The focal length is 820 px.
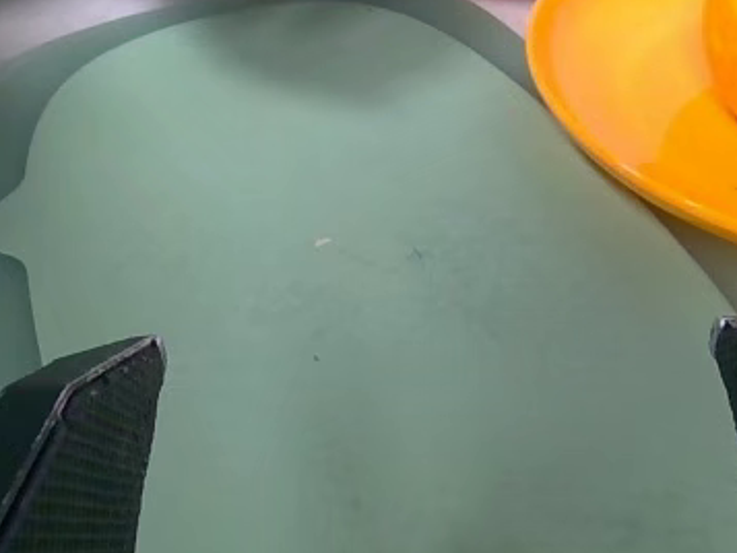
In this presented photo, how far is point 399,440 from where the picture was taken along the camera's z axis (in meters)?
0.193

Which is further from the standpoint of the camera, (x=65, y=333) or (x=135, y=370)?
(x=65, y=333)

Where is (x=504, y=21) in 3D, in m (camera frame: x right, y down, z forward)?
(0.053, -0.099, 0.321)

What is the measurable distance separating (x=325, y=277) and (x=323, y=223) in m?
0.022

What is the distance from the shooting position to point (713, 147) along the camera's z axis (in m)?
0.257

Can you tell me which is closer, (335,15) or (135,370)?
(135,370)

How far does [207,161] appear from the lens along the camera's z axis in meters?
0.267

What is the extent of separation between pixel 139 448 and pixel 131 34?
266 millimetres

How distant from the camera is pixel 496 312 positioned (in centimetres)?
22.0

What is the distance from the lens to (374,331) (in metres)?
0.217

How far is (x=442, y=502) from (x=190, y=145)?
15.2 centimetres

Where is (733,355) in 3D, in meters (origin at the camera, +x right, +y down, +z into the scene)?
(0.044, 0.010, 0.098)

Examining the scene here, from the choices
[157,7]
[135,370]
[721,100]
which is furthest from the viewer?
[157,7]

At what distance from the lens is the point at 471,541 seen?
174 mm

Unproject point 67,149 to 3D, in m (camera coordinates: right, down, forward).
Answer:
(-0.101, -0.042, 0.274)

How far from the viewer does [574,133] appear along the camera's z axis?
0.249 meters

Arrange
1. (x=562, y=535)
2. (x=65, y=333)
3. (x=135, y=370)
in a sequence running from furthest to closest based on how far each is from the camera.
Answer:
(x=65, y=333), (x=562, y=535), (x=135, y=370)

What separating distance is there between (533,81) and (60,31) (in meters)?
0.194

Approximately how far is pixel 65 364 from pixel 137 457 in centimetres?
1.4

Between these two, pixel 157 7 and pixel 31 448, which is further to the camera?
pixel 157 7

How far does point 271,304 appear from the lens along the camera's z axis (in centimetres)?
22.5

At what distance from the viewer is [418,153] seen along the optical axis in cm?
26.6
